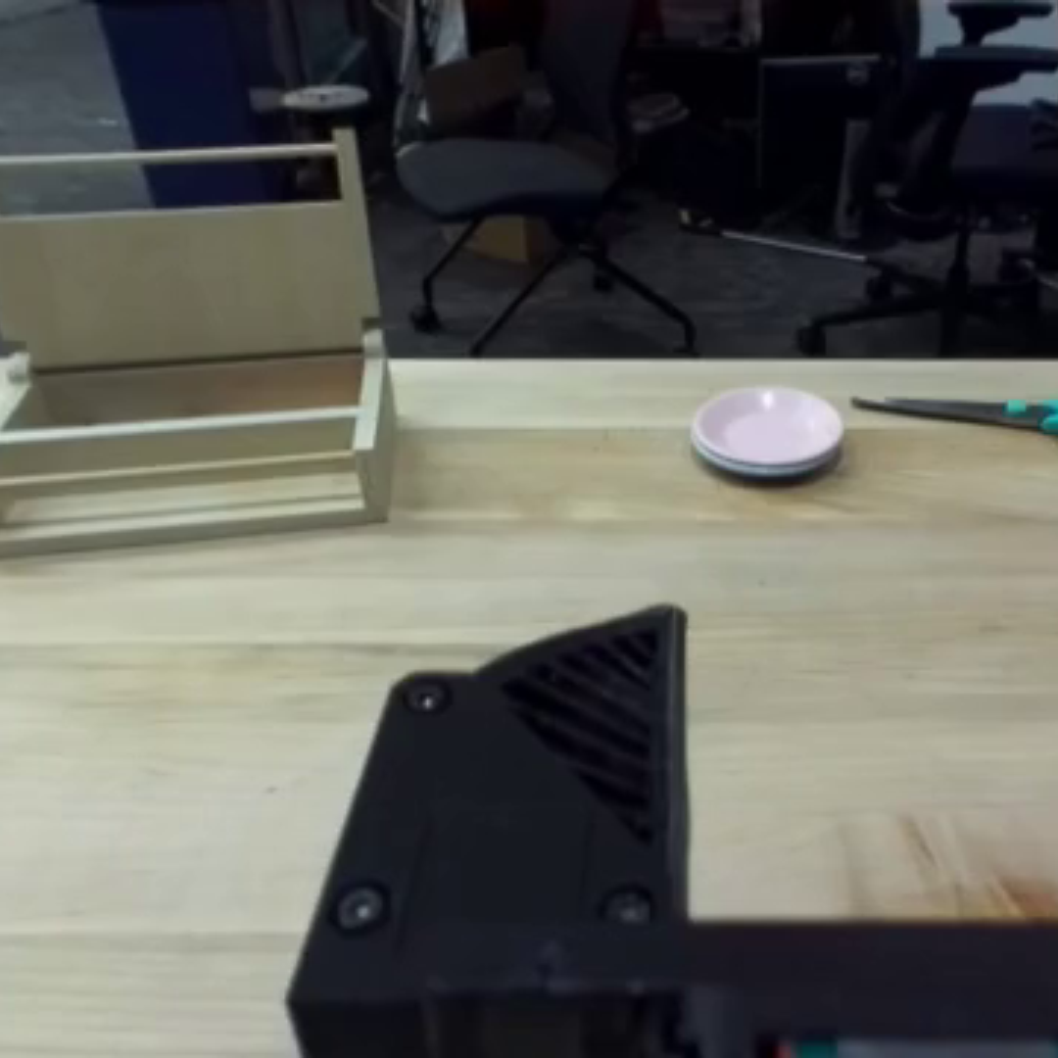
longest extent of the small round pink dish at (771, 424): 8.0cm.
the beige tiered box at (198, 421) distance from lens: 52.0cm.
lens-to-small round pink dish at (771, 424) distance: 58.9cm.
